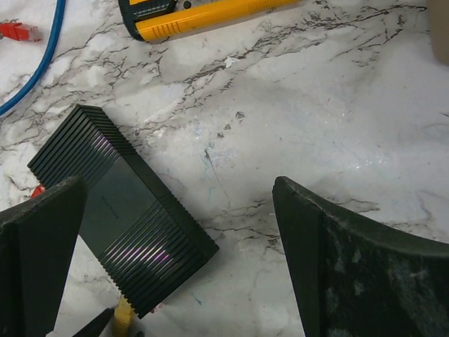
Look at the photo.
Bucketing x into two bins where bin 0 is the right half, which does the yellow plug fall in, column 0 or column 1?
column 1
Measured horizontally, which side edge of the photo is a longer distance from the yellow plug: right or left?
right
